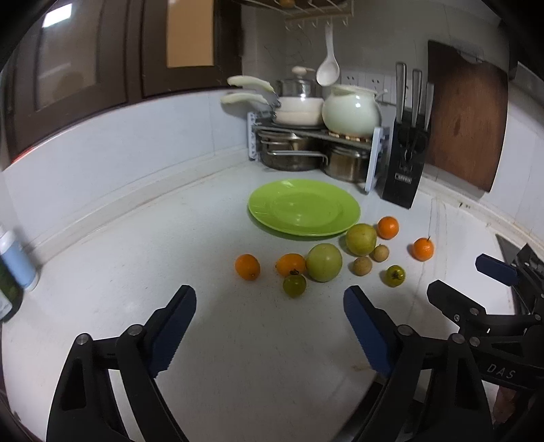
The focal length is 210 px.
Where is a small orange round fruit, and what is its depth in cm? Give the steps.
Pixel: (246, 264)
Edge pixels: (237, 258), (258, 275)
Size in pixels = √((258 − 237)² + (275 − 258)²) = 27 px
Physical size ≈ 3.5 cm
Depth = focal length × physical size ÷ size in pixels = 210 × 3.5 ÷ 27 = 27.2 cm
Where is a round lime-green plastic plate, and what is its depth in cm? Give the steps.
Pixel: (301, 207)
Edge pixels: (248, 206), (359, 209)
Size in pixels = √((359 − 248)² + (209 − 206)²) = 111 px
Physical size ≈ 21.8 cm
Depth = focal length × physical size ÷ size in pixels = 210 × 21.8 ÷ 111 = 41.2 cm
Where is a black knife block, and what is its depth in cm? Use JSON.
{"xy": [410, 141], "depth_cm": 34.0}
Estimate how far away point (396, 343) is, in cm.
6.0
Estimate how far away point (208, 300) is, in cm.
24.6
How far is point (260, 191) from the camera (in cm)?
44.4
